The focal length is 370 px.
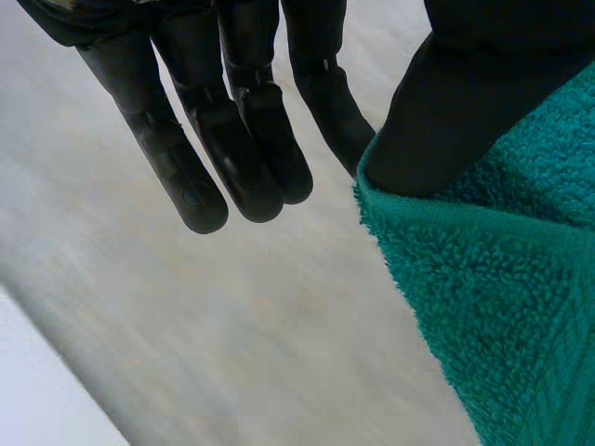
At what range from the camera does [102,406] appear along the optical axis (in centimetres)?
53.4

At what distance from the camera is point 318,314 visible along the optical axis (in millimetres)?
537

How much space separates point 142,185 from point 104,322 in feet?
0.73

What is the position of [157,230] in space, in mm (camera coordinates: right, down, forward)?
(-224, 8, 579)

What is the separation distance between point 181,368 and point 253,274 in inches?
6.79

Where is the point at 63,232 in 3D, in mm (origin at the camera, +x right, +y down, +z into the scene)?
(-382, 11, 590)

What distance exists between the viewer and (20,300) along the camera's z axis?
57.2 centimetres

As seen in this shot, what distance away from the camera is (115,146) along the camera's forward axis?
61.3 cm

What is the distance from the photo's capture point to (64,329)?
55.9cm

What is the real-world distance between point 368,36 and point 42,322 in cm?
70.6

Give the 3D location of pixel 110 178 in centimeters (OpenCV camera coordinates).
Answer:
(-31.2, -7.9, 60.2)

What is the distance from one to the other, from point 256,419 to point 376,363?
0.620ft

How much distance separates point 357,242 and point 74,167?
485 mm

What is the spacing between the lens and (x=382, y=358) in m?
0.52

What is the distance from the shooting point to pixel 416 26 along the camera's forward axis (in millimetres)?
618

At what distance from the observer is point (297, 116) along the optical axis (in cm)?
60.1

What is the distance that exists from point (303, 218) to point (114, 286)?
0.31 metres

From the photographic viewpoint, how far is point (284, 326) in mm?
537
